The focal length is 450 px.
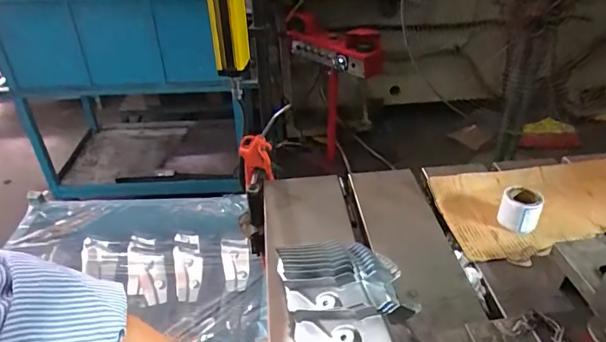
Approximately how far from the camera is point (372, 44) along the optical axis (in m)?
2.309

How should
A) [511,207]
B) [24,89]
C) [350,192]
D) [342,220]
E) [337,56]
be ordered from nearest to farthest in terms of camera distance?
[511,207] < [342,220] < [350,192] < [24,89] < [337,56]

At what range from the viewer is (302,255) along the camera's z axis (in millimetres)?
661

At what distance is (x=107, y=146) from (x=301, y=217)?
2.157 m

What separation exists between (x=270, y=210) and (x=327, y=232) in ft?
0.378

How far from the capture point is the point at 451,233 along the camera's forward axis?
754mm

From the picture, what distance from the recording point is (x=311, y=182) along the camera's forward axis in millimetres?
900

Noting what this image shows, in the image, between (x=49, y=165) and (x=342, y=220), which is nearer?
(x=342, y=220)

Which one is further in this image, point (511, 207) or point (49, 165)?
point (49, 165)

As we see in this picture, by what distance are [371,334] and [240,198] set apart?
4.559 ft

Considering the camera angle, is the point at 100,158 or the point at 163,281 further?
the point at 100,158

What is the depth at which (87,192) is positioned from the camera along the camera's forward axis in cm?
234.1

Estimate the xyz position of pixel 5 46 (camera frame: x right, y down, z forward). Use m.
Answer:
(-1.269, -0.531, 1.903)

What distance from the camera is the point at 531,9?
1.303m

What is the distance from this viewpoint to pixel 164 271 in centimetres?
152.4

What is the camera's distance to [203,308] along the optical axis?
144.6 cm

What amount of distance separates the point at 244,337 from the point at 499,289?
829 millimetres

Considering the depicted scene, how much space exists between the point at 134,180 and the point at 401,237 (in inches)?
75.01

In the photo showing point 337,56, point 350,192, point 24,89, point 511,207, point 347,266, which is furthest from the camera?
point 337,56

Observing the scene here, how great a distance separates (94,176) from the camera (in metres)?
2.584

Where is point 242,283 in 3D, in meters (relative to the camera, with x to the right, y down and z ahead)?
(-0.211, 0.395, 1.565)

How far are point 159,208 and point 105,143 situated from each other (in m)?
1.092

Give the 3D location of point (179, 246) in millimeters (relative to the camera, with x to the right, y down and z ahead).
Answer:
(-465, 286, 1686)
